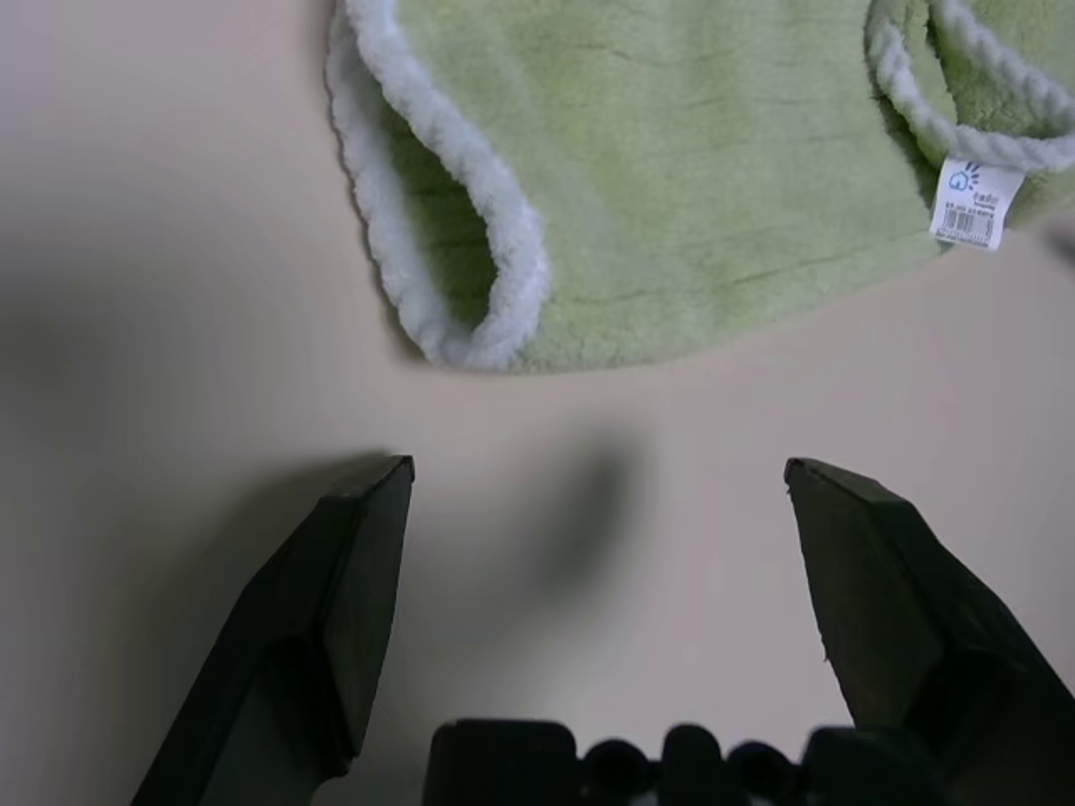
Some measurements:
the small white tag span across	2 centimeters
